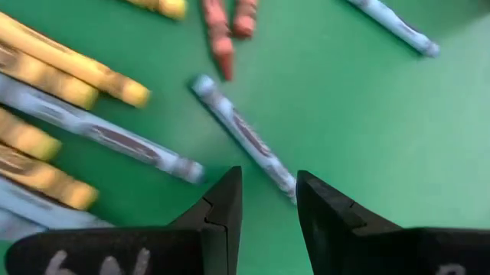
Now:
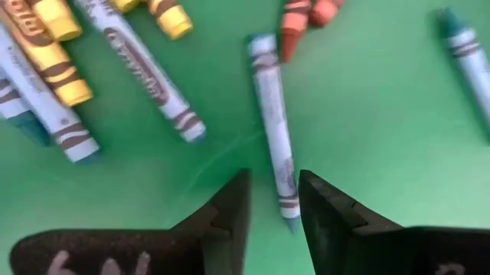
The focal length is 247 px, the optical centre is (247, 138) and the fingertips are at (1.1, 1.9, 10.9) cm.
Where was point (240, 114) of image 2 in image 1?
[218, 141]
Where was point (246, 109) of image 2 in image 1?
[220, 134]
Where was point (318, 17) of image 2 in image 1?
[242, 30]
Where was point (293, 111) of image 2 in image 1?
[258, 118]
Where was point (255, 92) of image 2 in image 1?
[220, 121]
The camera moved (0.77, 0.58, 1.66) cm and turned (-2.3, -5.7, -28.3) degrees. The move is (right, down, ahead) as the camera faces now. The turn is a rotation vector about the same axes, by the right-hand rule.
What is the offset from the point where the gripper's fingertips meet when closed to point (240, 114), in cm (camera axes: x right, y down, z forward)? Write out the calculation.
In image 1: (218, 141)
Lens distortion: small
Without the rotation = (218, 141) rotated by (2.3, 5.7, 28.3) degrees = (246, 123)
Disparity in y = 123 - 114 = 9 px, too small to triangulate
Depth ≈ 9.7 cm
Right of the camera = (x - centre x) · depth / focal length = (240 - 247) · 9.7 / 247 = -0.3 cm
Down from the camera = (y - centre y) · depth / focal length = (114 - 138) · 9.7 / 247 = -0.9 cm
Offset = (right, down, depth) - fingertips = (-0.3, -0.9, 9.7) - (1.1, 1.9, 10.9) = (-1.4, -2.8, -1.2) cm
Would the fingertips close on that exact spot? no
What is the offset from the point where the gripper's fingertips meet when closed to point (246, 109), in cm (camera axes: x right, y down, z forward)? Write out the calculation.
In image 1: (220, 134)
Lens distortion: small
Without the rotation = (220, 134) rotated by (2.3, 5.7, 28.3) degrees = (251, 118)
Disparity in y = 118 - 109 = 9 px, too small to triangulate
Depth ≈ 9.7 cm
Right of the camera = (x - centre x) · depth / focal length = (246 - 247) · 9.7 / 247 = 0.0 cm
Down from the camera = (y - centre y) · depth / focal length = (109 - 138) · 9.7 / 247 = -1.1 cm
Offset = (right, down, depth) - fingertips = (0.0, -1.1, 9.7) - (1.1, 1.9, 10.9) = (-1.1, -3.0, -1.2) cm
Would the fingertips close on that exact spot? no
